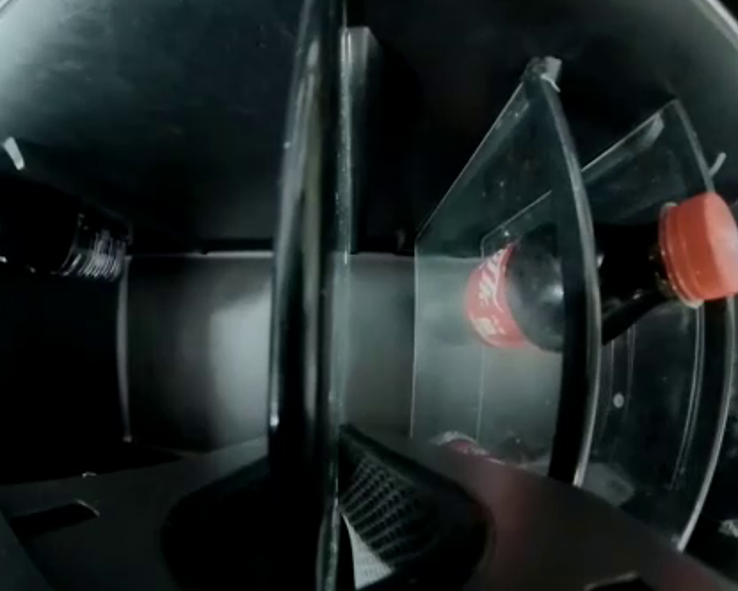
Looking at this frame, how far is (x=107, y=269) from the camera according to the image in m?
0.20

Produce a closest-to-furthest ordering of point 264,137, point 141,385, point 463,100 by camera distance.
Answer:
point 463,100, point 264,137, point 141,385

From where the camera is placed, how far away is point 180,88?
7.9 centimetres

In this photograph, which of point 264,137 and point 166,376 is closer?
point 264,137

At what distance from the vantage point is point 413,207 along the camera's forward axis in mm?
218

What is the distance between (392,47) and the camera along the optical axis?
0.07m

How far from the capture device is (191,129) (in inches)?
4.13

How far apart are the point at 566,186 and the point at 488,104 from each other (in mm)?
58

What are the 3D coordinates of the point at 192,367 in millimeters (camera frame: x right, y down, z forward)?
(-226, 95, 298)

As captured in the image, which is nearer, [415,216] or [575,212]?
[575,212]

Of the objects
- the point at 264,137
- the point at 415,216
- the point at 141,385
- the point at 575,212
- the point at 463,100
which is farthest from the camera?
the point at 141,385

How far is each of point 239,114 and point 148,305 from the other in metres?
0.33

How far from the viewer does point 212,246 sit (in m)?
0.30

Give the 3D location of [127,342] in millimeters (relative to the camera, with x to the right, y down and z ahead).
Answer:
(-340, 69, 289)

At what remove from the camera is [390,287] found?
31.1 cm

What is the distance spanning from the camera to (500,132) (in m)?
0.11

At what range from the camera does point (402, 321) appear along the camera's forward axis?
307 millimetres

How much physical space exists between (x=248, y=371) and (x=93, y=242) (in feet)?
0.74

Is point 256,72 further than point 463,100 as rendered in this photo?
No

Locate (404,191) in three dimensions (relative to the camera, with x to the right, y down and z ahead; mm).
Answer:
(27, -76, 191)

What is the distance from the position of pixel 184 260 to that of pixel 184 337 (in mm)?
103

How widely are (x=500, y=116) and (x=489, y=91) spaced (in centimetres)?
1.8

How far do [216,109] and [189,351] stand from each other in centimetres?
30.7
